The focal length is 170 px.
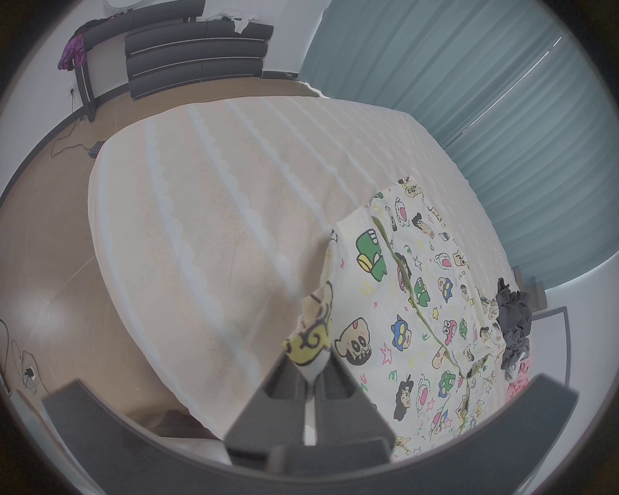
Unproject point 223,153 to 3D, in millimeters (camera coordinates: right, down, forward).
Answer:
(-115, -128, 193)

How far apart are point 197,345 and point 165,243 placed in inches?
3.86

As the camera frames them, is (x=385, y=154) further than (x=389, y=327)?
Yes

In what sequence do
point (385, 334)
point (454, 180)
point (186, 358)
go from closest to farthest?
1. point (186, 358)
2. point (385, 334)
3. point (454, 180)

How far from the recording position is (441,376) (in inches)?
7.28

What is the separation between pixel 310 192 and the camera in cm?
22.0

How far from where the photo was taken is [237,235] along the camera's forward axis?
0.527 feet

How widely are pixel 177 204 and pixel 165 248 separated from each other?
50 millimetres

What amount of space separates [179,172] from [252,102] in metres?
0.241

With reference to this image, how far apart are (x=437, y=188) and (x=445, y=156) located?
2.007 feet

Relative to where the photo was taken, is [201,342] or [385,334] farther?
[385,334]

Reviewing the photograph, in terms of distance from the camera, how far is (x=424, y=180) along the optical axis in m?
0.406

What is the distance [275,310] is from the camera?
0.476ft

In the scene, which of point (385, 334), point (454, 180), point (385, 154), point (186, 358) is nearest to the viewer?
point (186, 358)

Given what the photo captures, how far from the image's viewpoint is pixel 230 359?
4.60 inches

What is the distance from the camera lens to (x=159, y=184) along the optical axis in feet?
0.470

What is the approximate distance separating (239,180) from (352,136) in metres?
0.302

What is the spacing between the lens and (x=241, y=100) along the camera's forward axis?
259 millimetres

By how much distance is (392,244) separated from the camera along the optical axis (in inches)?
9.12

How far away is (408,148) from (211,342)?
70.1 centimetres

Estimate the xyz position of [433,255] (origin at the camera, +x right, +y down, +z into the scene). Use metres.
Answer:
(0.235, 0.014, 0.273)

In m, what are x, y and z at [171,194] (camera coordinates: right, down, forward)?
(-0.150, -0.059, 0.146)
